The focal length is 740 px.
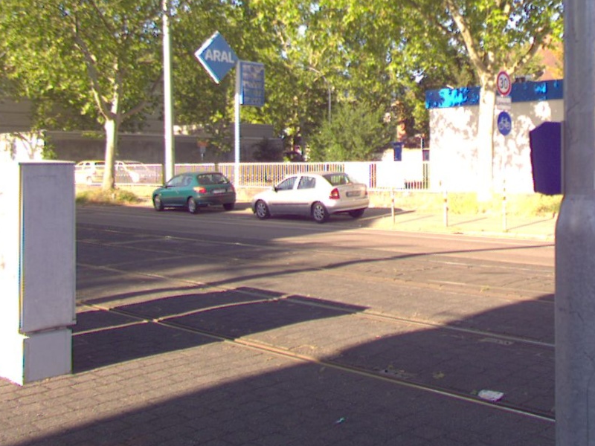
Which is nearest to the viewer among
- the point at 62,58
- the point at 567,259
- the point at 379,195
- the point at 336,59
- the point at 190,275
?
the point at 190,275

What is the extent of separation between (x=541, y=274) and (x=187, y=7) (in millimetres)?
26903

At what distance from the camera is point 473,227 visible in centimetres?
1844

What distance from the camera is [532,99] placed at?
2482 cm

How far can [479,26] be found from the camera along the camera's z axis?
23.8 m

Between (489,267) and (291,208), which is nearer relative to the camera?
(489,267)

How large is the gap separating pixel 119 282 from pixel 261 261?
2338mm

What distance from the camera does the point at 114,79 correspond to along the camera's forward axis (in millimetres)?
37239

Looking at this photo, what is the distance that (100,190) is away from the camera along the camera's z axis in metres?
39.6

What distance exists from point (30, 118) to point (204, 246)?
59.5m

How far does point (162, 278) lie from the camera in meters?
9.55

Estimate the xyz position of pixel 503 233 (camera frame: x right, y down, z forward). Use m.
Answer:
(4.80, 0.27, 16.94)

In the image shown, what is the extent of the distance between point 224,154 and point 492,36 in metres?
33.5

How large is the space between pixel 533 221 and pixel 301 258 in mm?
9806

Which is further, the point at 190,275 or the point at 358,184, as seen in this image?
the point at 358,184

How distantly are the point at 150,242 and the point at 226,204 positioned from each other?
12.1 meters

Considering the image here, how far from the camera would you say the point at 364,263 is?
10.4 meters

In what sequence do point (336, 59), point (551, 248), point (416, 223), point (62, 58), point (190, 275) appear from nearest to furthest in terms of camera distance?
point (190, 275), point (551, 248), point (416, 223), point (62, 58), point (336, 59)

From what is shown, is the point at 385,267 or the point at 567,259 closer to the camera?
the point at 385,267

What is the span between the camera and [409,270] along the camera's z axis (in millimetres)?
9601

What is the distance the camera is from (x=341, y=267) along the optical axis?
10161 millimetres

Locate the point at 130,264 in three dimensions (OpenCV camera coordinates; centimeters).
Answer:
(-230, 55, 1089)

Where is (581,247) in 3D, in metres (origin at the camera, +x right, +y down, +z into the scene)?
(5.51, 0.48, 13.93)
